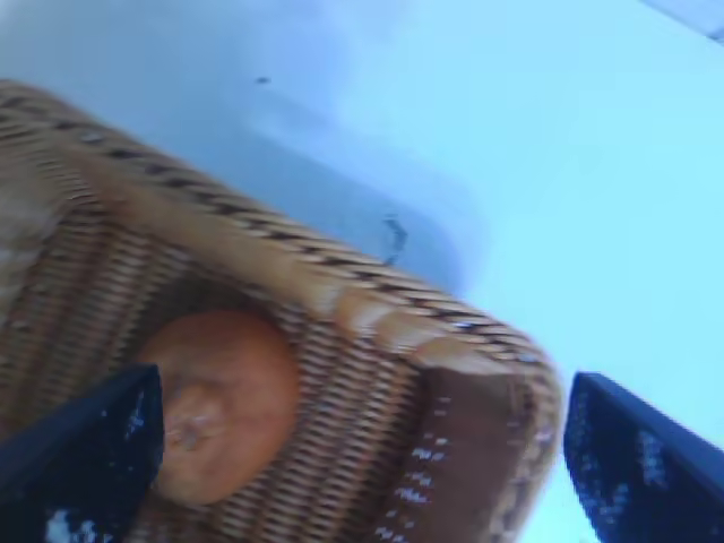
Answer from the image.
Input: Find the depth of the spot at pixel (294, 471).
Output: Approximately 29.0 centimetres.
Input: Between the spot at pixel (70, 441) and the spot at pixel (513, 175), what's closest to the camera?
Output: The spot at pixel (70, 441).
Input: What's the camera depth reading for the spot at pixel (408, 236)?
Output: Approximately 29.6 centimetres.
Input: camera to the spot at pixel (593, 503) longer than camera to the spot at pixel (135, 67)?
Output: No.
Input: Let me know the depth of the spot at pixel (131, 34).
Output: Approximately 28.8 centimetres.
